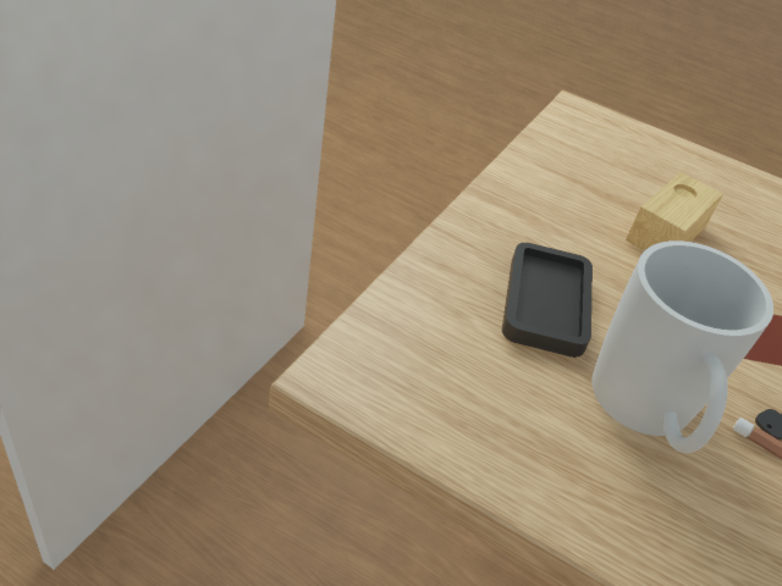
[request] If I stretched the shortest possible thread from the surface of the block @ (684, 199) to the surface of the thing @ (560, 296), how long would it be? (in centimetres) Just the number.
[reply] 7.3
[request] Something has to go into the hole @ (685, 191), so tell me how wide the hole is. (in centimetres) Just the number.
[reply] 2.2
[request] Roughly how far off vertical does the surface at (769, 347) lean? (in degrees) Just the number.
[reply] 79
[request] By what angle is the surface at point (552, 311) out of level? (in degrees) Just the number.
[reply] 0
